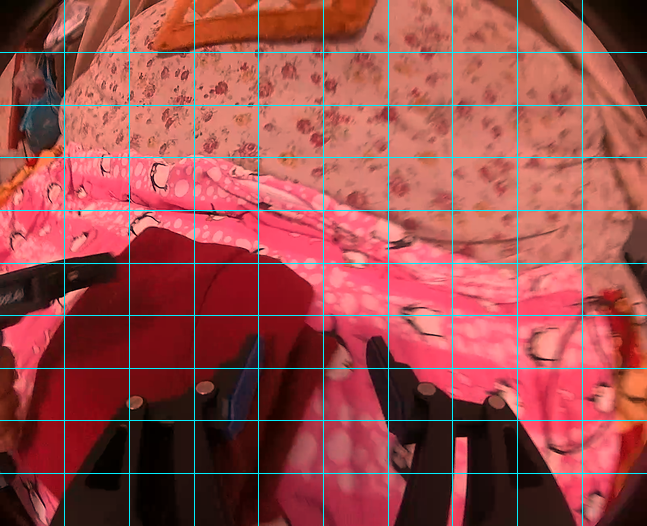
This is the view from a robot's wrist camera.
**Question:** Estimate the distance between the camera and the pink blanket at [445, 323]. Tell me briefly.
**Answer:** 236 millimeters.

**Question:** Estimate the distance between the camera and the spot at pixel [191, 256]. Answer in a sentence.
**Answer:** The spot at pixel [191, 256] sits about 194 millimeters away.

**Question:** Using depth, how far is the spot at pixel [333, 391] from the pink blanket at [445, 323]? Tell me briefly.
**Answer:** Around 148 millimeters, point to point.

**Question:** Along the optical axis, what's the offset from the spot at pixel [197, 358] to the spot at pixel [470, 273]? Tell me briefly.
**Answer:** 137 millimeters farther.

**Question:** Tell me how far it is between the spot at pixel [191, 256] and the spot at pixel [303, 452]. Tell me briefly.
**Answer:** ~175 millimeters

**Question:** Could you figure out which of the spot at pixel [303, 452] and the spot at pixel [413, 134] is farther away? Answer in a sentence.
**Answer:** I think the spot at pixel [413, 134].

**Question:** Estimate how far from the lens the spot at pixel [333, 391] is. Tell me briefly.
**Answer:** Depth: 167 millimeters.

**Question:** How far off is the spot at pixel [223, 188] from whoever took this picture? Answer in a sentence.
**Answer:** The camera is 293 millimeters from the spot at pixel [223, 188].

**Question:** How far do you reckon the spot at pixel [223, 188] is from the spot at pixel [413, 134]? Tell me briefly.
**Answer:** Estimated: 260 millimeters.

